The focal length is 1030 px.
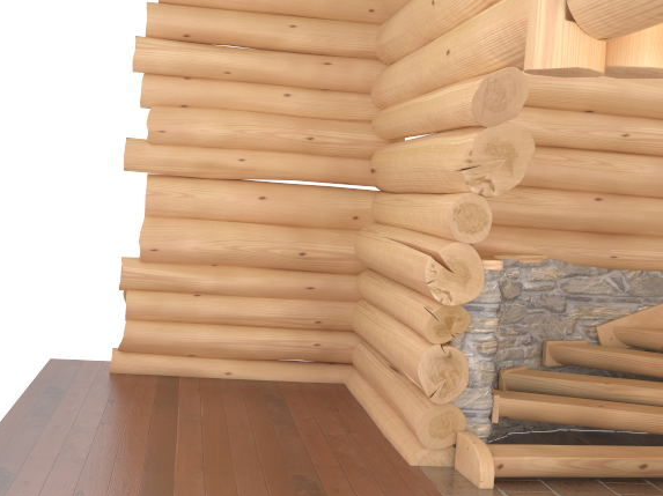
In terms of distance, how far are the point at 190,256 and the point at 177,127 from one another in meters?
1.26

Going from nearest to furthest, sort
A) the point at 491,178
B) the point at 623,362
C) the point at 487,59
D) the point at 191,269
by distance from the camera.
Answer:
the point at 487,59, the point at 491,178, the point at 623,362, the point at 191,269

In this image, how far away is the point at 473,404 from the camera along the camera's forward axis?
7.43 m

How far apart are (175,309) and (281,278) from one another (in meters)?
1.09

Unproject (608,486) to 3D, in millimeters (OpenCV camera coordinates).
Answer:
(1933, 1665, 7185)

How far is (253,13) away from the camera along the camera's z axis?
10.1 meters

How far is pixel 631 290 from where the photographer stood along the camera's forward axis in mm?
8899

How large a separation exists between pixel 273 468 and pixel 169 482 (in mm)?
798

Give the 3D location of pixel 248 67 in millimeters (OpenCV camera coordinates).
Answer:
(-809, -1755, 9947)

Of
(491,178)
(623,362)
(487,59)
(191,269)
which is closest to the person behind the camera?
(487,59)

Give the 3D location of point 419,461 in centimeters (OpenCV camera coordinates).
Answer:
(63, 153, 739)

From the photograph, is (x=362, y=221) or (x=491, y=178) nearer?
(x=491, y=178)

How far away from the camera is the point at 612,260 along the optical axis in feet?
28.8

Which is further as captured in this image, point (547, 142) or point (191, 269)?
point (191, 269)

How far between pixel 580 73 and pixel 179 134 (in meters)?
5.59

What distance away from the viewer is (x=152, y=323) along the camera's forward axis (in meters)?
10.2

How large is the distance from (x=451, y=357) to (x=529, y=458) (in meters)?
0.87

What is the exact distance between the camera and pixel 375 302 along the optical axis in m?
9.39

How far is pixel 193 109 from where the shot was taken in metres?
10.1

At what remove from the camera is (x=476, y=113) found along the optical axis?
661cm

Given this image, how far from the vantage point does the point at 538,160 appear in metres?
8.58

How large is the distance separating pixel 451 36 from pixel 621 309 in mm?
3172

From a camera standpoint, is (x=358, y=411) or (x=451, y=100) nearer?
(x=451, y=100)
